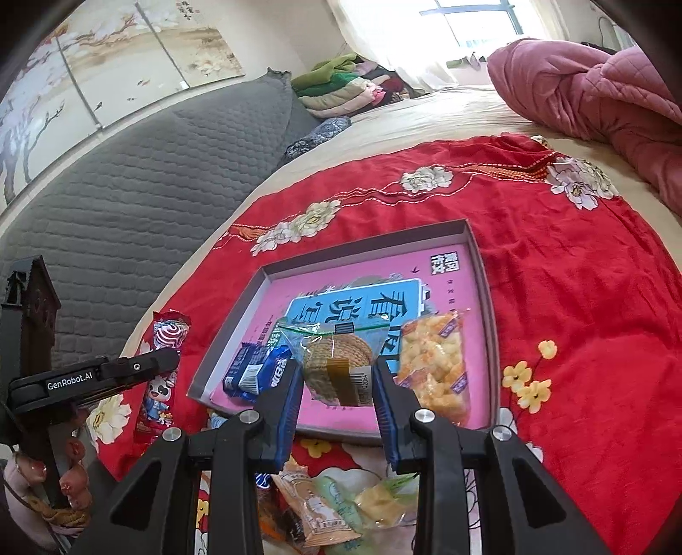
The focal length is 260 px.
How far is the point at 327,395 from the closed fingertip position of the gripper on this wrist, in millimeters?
14

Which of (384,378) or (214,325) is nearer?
(384,378)

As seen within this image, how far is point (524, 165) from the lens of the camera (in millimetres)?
297

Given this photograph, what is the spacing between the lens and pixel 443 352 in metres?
0.17

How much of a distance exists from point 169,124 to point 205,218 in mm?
462

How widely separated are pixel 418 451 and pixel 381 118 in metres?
1.36

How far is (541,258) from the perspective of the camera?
20.2 cm

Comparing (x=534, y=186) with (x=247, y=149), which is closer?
(x=534, y=186)

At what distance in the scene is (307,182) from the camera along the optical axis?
631 mm

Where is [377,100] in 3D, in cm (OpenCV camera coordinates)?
(26.7, -134.2, 139.5)

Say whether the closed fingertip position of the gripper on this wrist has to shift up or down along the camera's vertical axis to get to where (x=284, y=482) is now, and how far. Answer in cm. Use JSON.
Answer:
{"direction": "down", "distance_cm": 8.8}

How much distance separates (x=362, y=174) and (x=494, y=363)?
499 millimetres

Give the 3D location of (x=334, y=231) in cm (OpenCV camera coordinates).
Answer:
(-0.6, -10.9, 41.3)

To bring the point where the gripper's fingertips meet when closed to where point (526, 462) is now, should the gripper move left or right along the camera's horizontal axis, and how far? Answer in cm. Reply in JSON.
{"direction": "right", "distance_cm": 5.1}

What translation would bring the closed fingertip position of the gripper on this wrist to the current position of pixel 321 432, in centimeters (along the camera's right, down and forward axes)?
(-1.3, 5.4, 3.3)

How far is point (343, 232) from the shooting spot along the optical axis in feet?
1.30

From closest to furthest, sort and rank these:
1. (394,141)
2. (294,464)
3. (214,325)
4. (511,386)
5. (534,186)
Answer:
(511,386) → (294,464) → (534,186) → (214,325) → (394,141)

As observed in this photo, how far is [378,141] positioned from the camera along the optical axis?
2.380 feet

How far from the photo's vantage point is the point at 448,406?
138mm

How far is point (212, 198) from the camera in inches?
33.79

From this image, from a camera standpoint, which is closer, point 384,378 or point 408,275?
point 384,378

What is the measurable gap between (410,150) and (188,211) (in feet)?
2.42

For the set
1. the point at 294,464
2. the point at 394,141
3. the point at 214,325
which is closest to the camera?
the point at 294,464

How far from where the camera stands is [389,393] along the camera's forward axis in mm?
90

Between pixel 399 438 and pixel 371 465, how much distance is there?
0.392 feet

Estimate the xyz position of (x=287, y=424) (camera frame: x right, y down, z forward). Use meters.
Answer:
(-0.017, 0.042, 0.080)

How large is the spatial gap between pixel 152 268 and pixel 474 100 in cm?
134.2
